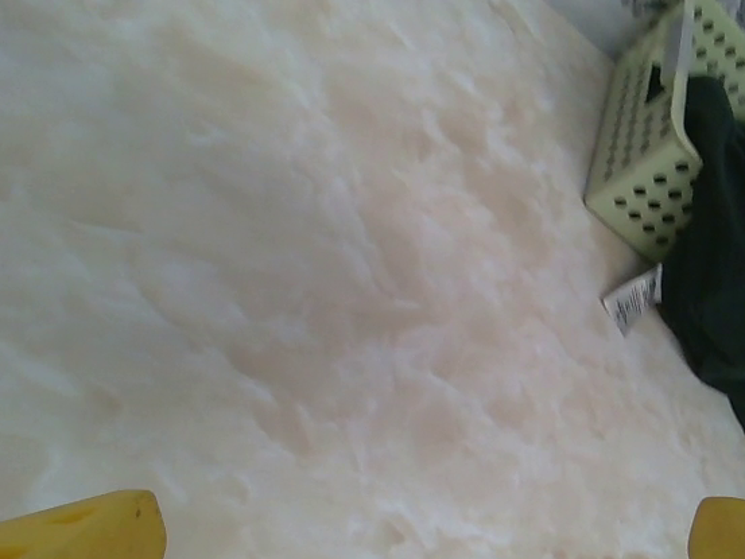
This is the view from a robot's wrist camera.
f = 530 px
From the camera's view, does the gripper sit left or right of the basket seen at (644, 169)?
left

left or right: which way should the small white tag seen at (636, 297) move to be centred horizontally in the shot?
left

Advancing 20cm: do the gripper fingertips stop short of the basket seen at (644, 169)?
yep

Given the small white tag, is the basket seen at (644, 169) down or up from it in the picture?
up

